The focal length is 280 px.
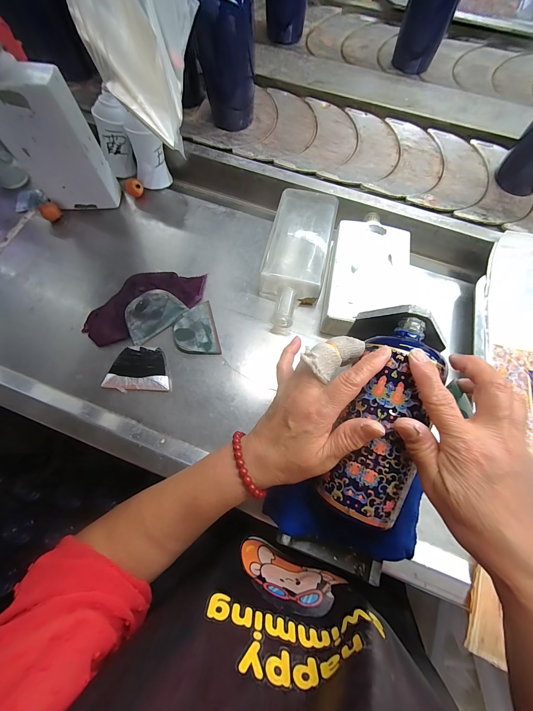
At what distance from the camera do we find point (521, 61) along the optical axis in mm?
561

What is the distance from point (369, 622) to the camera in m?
0.22

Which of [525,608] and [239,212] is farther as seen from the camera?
[239,212]

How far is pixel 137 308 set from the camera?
392 mm

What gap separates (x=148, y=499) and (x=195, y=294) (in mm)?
274

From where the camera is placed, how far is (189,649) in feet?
0.64

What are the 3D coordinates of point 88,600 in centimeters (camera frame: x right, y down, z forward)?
(-14.2, 19.4, 22.5)

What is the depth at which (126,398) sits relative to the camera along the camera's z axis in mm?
377

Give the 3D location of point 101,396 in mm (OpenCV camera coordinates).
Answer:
(-221, 55, 379)

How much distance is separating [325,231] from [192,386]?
0.29m

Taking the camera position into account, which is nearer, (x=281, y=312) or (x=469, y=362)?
(x=469, y=362)

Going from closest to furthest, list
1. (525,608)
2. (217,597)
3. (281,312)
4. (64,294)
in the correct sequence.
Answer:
(525,608)
(217,597)
(281,312)
(64,294)

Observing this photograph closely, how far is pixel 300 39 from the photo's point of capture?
60.1 cm

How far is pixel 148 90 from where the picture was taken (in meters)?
0.29

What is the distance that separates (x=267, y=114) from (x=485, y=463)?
0.63m

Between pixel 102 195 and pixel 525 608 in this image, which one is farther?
pixel 102 195

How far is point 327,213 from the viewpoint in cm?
42.6

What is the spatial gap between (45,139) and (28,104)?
0.04 m

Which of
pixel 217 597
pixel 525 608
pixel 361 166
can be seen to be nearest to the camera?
pixel 525 608

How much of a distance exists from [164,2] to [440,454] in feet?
1.67

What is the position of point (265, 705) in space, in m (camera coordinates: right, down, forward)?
(0.000, 0.215, 0.174)

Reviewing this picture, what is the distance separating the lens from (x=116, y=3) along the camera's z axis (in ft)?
0.79

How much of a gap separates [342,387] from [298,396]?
3.8 centimetres
